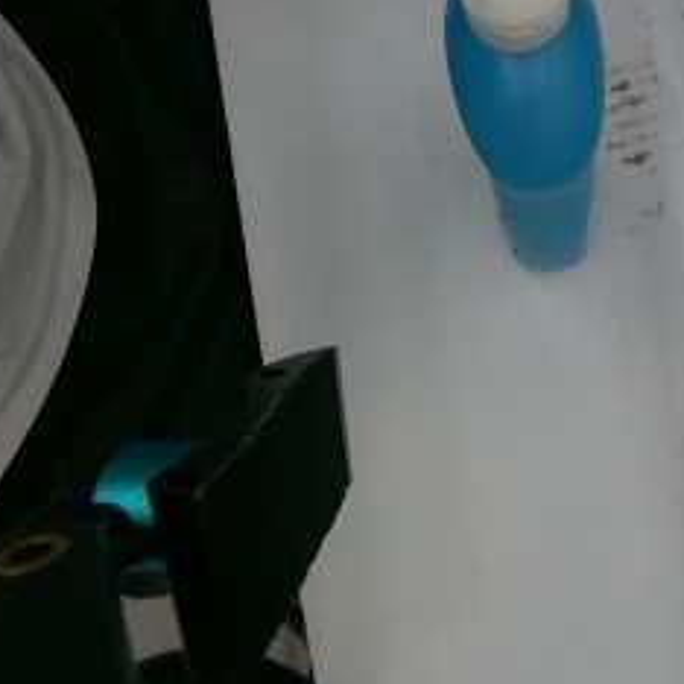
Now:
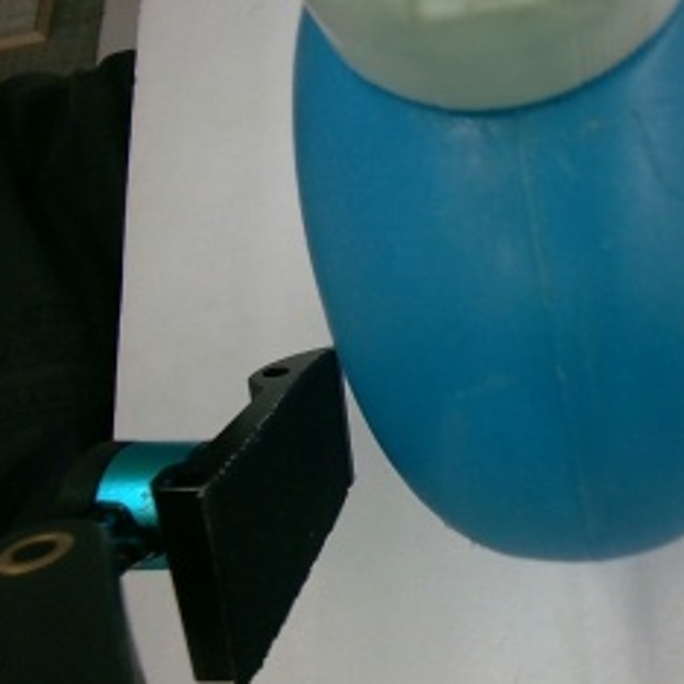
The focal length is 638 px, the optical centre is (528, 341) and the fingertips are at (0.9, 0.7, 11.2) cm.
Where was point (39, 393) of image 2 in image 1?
[194, 210]
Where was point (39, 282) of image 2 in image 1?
[176, 135]
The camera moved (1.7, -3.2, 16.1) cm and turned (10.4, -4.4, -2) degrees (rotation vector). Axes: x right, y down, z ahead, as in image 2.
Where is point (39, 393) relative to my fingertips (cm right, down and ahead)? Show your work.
Same point in image 1: (194, 210)
Lens distortion: small
Corrected for the turn = (194, 210) rotated by (-10.4, 4.4, 2) degrees = (263, 320)
Parallax in x = 263 - 39 = 224 px
Pixels from centre = 263 - 528 = -265 px
Depth = (focal length * move right - pixels from centre * move ahead) / parallax = (638 * 1.7 - (-265) * 16.1) / 224 = (1084.6 - (-4266.5)) / 224 = 5351.1 / 224 = 23.9 cm
Right of the camera: about -18.5 cm
Down from the camera: about 2.0 cm
From the fingertips = (right, down, depth) - fingertips = (-18.5, 2.0, 23.9) - (0.9, 0.7, 11.2) = (-19.4, 1.3, 12.7) cm
Would the fingertips close on that exact spot? no
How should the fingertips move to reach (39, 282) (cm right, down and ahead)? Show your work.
Same point in image 1: (176, 135)
Lens distortion: small
Corrected for the turn = (176, 135) rotated by (-10.4, 4.4, 2) degrees = (255, 252)
Parallax in x = 255 - 39 = 216 px
Pixels from centre = 255 - 528 = -273 px
Depth = (focal length * move right - pixels from centre * move ahead) / parallax = (638 * 1.7 - (-273) * 16.1) / 216 = (1084.6 - (-4395.3)) / 216 = 5479.9 / 216 = 25.4 cm
Right of the camera: about -19.7 cm
Down from the camera: about -2.4 cm
From the fingertips = (right, down, depth) - fingertips = (-19.7, -2.4, 25.4) - (0.9, 0.7, 11.2) = (-20.6, -3.1, 14.2) cm
Would the fingertips close on that exact spot? no
